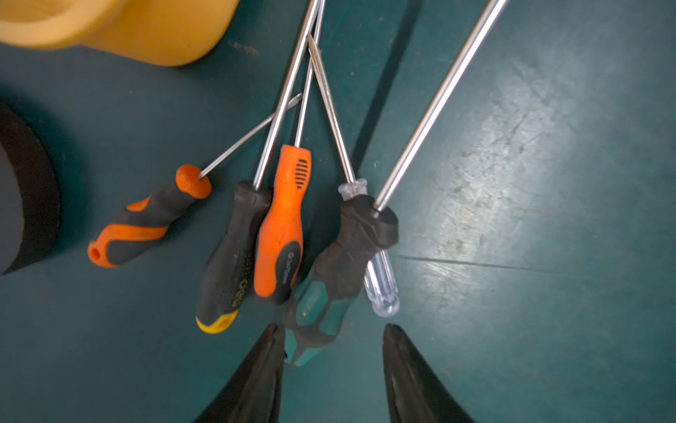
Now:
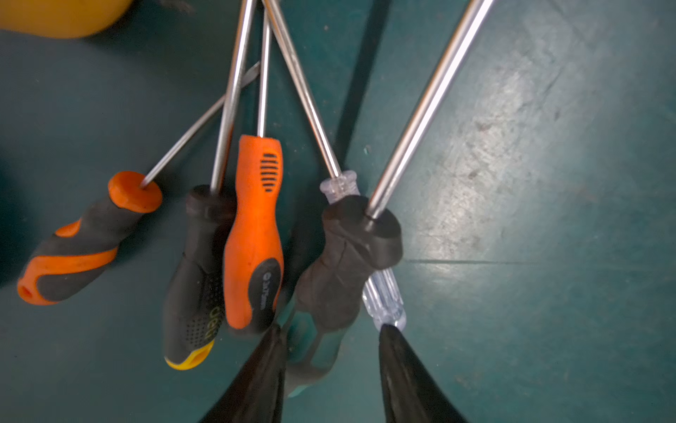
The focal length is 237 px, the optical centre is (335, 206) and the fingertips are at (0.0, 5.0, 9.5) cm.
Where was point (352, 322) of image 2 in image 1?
[356, 296]
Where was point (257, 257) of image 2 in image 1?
[285, 238]
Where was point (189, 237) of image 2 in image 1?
[233, 219]
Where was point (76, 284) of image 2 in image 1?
[134, 252]
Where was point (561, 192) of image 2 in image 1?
[526, 209]
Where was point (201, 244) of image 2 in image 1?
[242, 225]
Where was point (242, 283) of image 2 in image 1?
[271, 258]
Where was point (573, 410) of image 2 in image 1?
[543, 407]
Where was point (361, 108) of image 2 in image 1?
[373, 132]
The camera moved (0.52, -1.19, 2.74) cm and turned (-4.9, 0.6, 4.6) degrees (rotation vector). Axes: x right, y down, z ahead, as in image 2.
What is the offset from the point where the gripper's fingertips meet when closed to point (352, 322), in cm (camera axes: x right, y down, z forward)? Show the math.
In image 1: (356, 296)
Lens distortion: small
Without the rotation = (356, 296) rotated by (4.9, -0.6, -4.6) degrees = (359, 272)
Disparity in y = 272 - 322 = -50 px
Pixels from centre = 272 - 206 = 66 px
Depth = (focal length × move down - pixels from centre × move ahead) / disparity = (237 × (-1.19) - 66 × 2.74) / (-50) = (-282.03 - 180.84) / (-50) = -462.87 / (-50) = 9.3 cm
Right of the camera ≈ 0.7 cm
Down from the camera ≈ 4.2 cm
From the fingertips = (right, down, depth) - fingertips = (0.7, 4.2, 9.3) - (0.0, 5.0, 9.5) = (0.7, -0.8, -0.2) cm
Would the fingertips close on that exact spot? yes
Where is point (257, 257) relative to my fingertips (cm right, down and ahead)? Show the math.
In image 1: (285, 238)
Lens distortion: small
Without the rotation = (285, 238) rotated by (4.9, -0.6, -4.6) degrees = (285, 222)
Disparity in y = 222 - 257 = -35 px
Pixels from centre = 222 - 206 = 16 px
Depth = (focal length × move down - pixels from centre × move ahead) / disparity = (237 × (-1.19) - 16 × 2.74) / (-35) = (-282.03 - 43.84) / (-35) = -325.87 / (-35) = 9.3 cm
Right of the camera = (x - centre x) × depth / focal length = (257 - 335) × 9.3 / 237 = -3.1 cm
Down from the camera = (y - centre y) × depth / focal length = (257 - 206) × 9.3 / 237 = 2.0 cm
From the fingertips = (right, down, depth) - fingertips = (-3.1, 2.0, 9.3) - (0.0, 5.0, 9.5) = (-3.1, -3.0, -0.2) cm
Would the fingertips close on that exact spot? no
